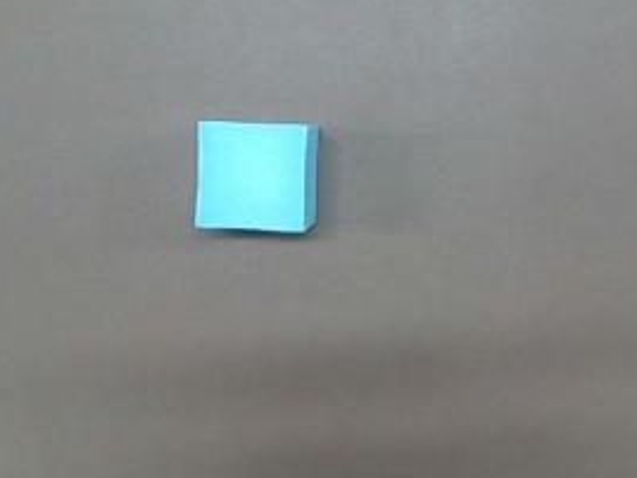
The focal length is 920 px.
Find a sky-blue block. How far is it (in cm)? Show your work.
Location: (255, 162)
Edges: (199, 174), (315, 178)
Size in pixels = √((315 − 199)² + (178 − 174)²) = 116 px
Physical size ≈ 6.6 cm
Distance from the camera = focal length × physical size / size in pixels = 920 × 6.6 / 116 = 52.3 cm
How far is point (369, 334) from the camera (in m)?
0.58
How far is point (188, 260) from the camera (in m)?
0.58
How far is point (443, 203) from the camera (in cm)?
57.3
